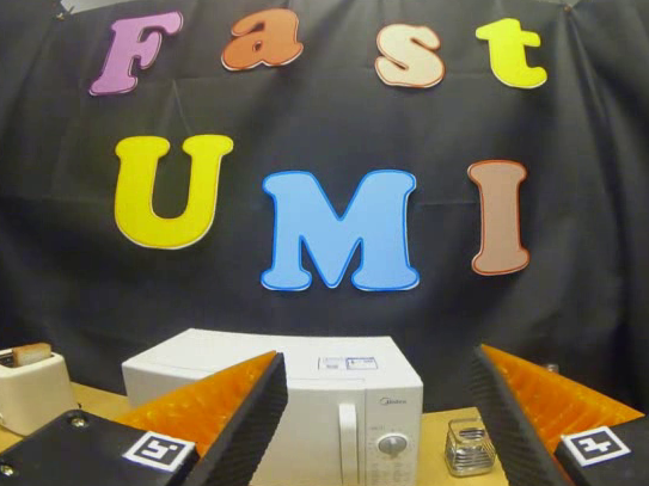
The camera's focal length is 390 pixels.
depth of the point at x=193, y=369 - 0.472 metres
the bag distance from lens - Not in frame
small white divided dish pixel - No small white divided dish visible
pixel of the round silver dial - x=391, y=445
